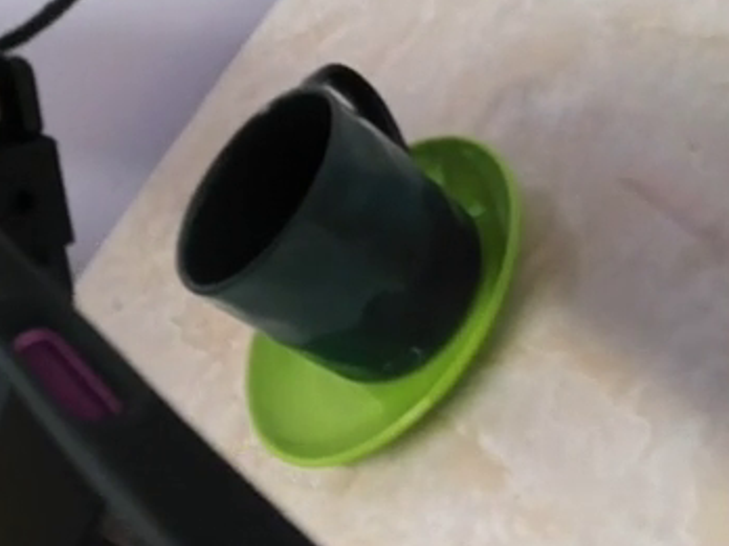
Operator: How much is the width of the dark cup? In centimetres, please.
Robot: approximately 11.6 centimetres
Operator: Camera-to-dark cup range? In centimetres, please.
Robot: approximately 35.3 centimetres
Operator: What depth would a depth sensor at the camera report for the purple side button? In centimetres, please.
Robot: approximately 10.4 centimetres
